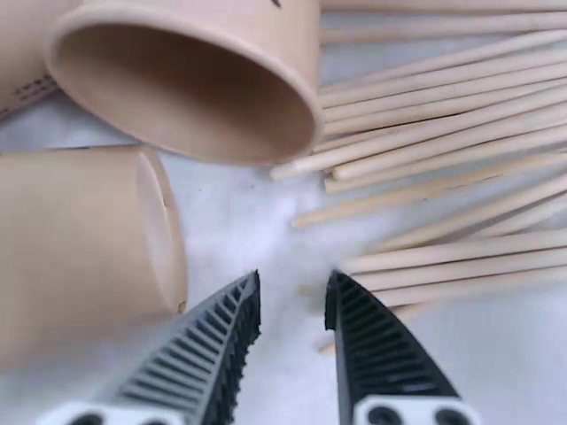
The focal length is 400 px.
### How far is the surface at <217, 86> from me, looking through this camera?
It's about 14.4cm away.

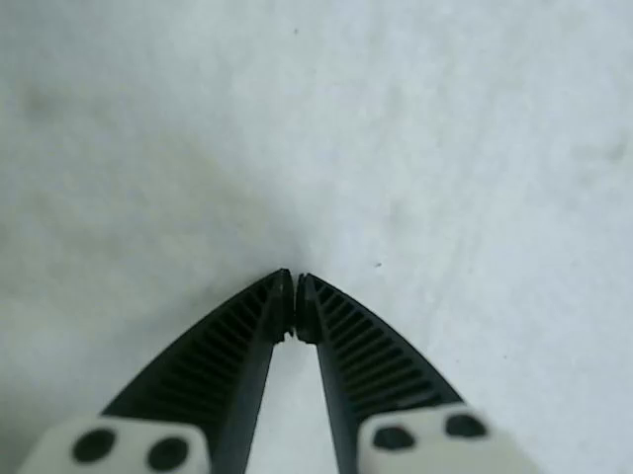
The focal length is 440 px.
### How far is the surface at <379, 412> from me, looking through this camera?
It's about 8.6cm away.

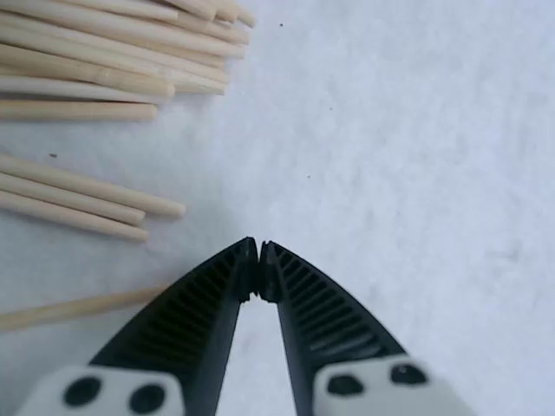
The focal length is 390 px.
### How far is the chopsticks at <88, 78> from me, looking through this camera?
It's about 14.5cm away.

